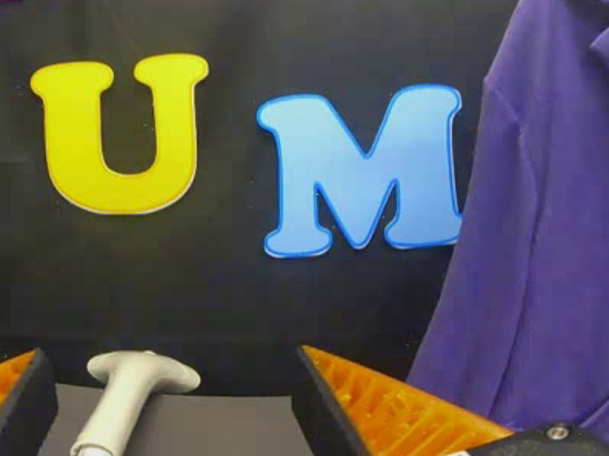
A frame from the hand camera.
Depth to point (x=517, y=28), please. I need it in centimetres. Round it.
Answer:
Approx. 28 cm.
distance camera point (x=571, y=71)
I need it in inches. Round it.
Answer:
Approx. 11 in.
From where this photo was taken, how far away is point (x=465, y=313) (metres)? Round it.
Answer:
Approx. 0.33 m.
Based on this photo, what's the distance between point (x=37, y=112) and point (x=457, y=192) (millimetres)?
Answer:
Approx. 746 mm.
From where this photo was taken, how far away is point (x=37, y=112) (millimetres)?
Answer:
Approx. 747 mm.
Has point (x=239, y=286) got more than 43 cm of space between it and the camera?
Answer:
Yes.
